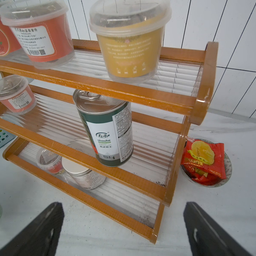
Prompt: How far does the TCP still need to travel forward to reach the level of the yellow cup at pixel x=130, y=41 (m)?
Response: 0.086

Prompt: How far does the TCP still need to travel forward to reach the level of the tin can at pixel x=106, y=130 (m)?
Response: 0.103

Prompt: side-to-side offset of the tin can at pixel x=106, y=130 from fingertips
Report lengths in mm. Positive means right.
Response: -24

